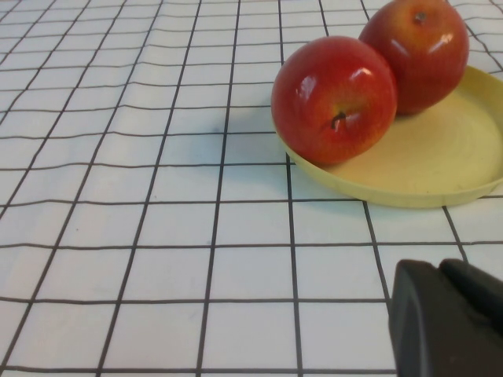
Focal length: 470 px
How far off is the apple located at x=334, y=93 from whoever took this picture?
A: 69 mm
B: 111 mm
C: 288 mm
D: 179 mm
C
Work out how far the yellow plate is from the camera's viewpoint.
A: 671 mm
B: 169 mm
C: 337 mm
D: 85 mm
C
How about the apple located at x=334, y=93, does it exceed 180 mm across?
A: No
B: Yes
A
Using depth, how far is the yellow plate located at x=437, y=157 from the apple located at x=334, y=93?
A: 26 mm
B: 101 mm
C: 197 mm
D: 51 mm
B
